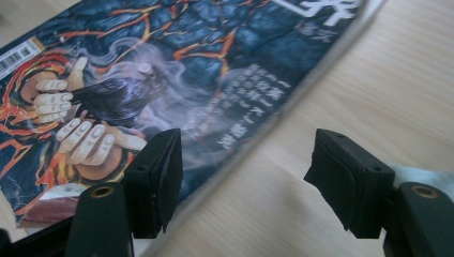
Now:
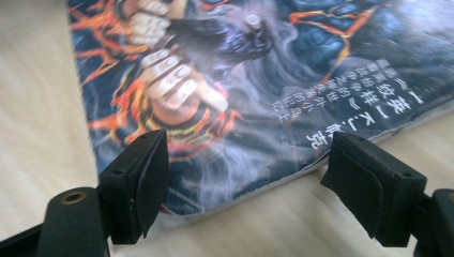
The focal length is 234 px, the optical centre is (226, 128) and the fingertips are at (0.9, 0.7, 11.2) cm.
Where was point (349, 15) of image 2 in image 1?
[218, 40]
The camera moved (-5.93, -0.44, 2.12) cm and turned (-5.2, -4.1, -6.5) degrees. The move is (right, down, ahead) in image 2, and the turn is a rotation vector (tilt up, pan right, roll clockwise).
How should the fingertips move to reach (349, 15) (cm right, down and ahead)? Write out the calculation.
In image 1: (218, 40)
Lens distortion: small
With the camera's turn undone = (218, 40) rotated by (5.2, 4.1, 6.5) degrees = (246, 15)
Shift in x = 246 − 349 = -103 px
Pixels from centre = 246 − 226 = 20 px
Depth = (focal length × move right − pixels from centre × move ahead) / shift = (234 × (-5.93) − 20 × 2.12) / (-103) = (-1387.62 − 42.4) / (-103) = -1430.02 / (-103) = 13.9 cm
Right of the camera = (x − centre x) × depth / focal length = (349 − 226) × 13.9 / 234 = 7.3 cm
Down from the camera = (y − centre y) × depth / focal length = (15 − 128) × 13.9 / 234 = -6.7 cm
Offset = (right, down, depth) − fingertips = (7.3, -6.7, 13.9) − (0.9, 0.7, 11.2) = (6.4, -7.4, 2.7) cm
Between the fingers? no
